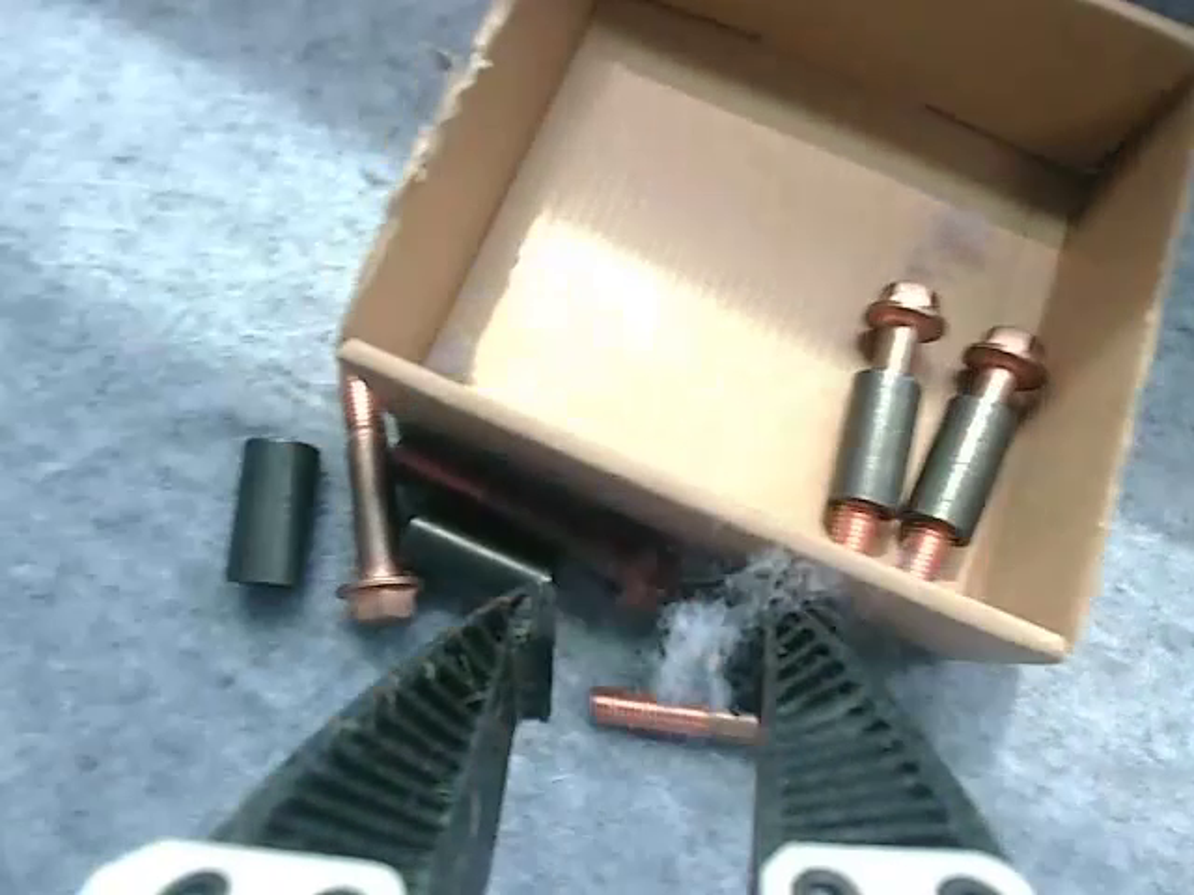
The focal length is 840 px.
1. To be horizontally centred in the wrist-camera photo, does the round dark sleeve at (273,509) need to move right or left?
Right
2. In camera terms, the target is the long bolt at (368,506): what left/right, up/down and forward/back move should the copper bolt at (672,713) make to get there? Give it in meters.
0.072 metres left, 0.048 metres up, 0.005 metres forward
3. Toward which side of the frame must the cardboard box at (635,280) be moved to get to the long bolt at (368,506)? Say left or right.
Left
